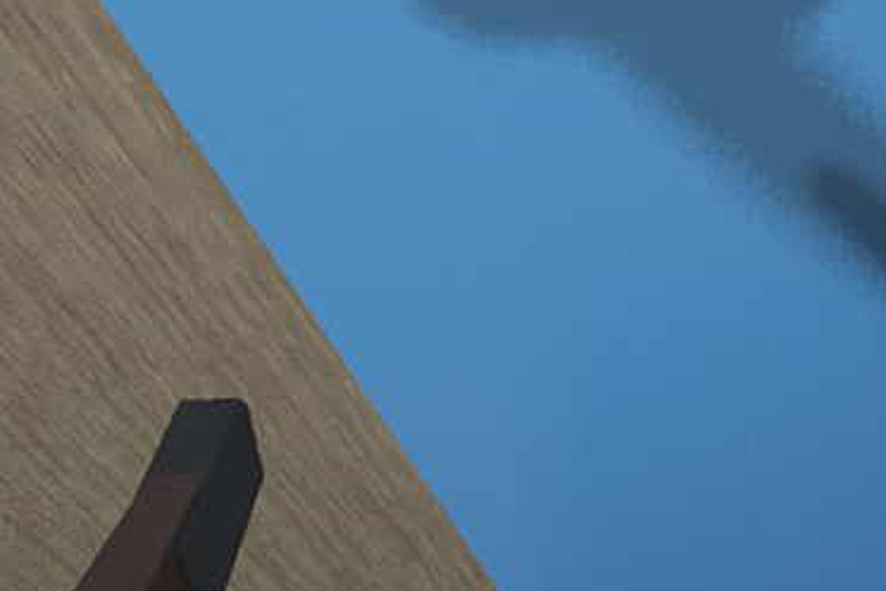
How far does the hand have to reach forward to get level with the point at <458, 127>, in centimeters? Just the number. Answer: 32.7
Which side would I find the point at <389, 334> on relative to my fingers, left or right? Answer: left
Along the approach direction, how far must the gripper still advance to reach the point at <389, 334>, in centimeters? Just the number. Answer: 34.0
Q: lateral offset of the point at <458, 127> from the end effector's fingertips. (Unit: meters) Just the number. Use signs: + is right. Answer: -0.060
